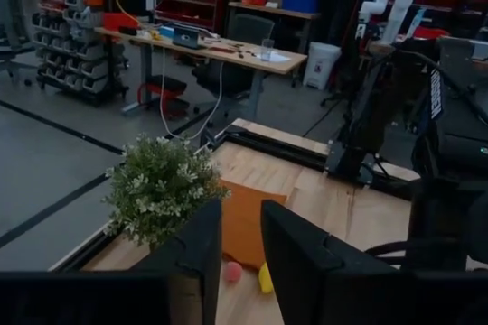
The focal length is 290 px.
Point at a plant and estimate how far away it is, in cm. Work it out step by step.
Location: (165, 179)
Opposite edges: (110, 219), (205, 149)
Apparent size = sqrt((205 - 110)^2 + (219 - 149)^2) = 118 px
Actual size: about 17.4 cm
Distance from the camera = focal length * actual size / apparent size = 290 * 17.4 / 118 = 42.8 cm
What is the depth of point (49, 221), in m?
1.727
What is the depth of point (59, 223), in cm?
172.1
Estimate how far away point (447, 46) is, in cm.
41.7
